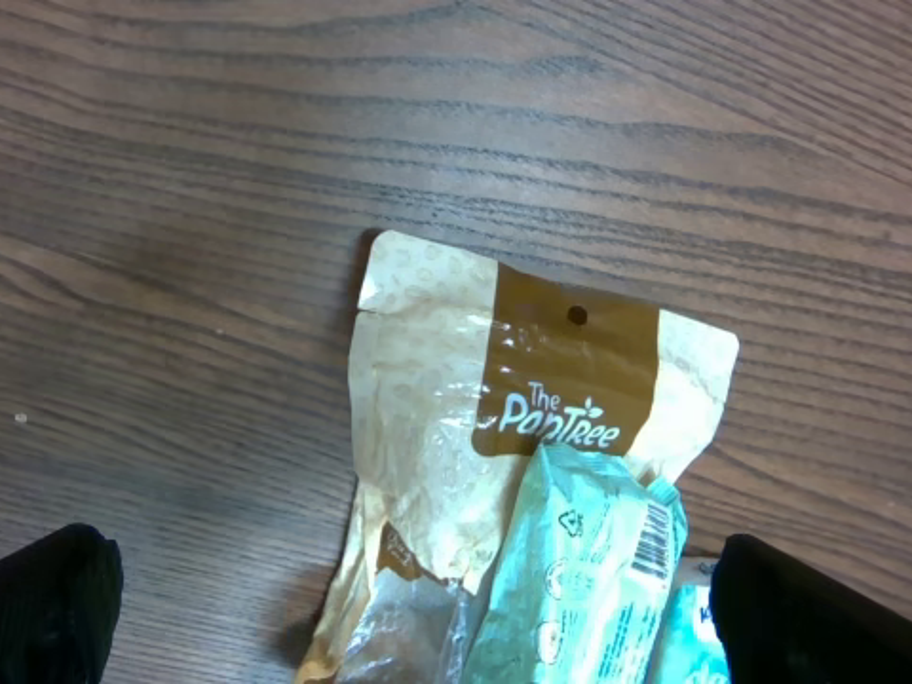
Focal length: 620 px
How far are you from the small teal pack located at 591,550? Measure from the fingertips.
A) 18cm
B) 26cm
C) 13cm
C) 13cm

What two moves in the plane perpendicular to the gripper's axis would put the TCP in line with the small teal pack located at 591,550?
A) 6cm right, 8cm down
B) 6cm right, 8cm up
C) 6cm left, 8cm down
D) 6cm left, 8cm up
A) 6cm right, 8cm down

